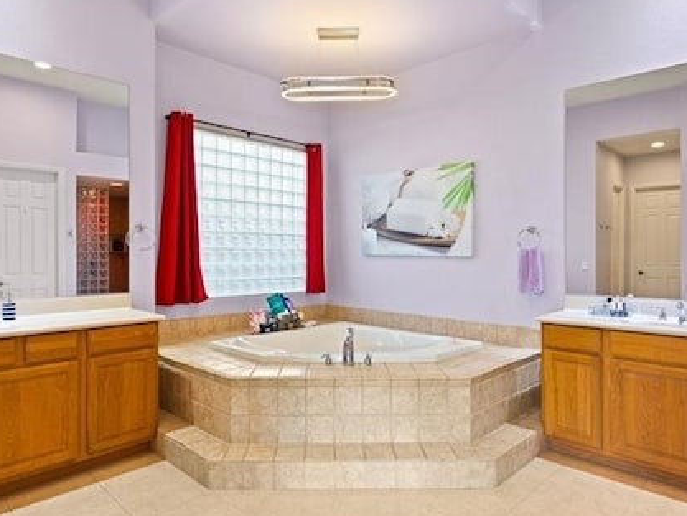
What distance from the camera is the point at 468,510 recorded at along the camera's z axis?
2.32 metres

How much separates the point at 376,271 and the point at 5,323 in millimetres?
2943

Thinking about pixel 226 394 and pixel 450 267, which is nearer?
pixel 226 394

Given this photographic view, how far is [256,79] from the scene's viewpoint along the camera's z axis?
4390 millimetres

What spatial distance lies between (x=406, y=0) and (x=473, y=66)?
1.03 metres

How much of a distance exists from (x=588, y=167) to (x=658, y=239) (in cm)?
64

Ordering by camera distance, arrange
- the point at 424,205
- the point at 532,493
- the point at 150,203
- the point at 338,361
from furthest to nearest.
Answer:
the point at 424,205, the point at 150,203, the point at 338,361, the point at 532,493

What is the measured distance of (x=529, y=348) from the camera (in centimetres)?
356

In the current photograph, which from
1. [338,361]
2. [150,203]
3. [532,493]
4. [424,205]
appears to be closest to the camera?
[532,493]

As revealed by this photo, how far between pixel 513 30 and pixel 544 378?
2482 millimetres

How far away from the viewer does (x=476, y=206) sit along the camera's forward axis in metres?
3.94

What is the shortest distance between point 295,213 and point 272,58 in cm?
145

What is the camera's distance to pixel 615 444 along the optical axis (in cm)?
271

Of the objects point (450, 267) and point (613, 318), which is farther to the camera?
point (450, 267)

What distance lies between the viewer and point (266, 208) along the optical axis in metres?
4.54

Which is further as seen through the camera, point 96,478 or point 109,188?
point 109,188

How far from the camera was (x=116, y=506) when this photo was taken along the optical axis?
7.68ft

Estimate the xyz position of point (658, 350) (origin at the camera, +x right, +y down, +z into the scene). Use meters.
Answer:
(1.64, 0.48, 2.57)

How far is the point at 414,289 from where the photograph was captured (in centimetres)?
433

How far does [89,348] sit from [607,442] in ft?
9.59

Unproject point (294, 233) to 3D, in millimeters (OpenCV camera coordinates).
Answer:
(-490, -244, 4750)

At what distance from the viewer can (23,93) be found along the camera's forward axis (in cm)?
288

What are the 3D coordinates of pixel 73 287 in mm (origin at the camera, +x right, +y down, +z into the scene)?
(-1759, 192, 3115)
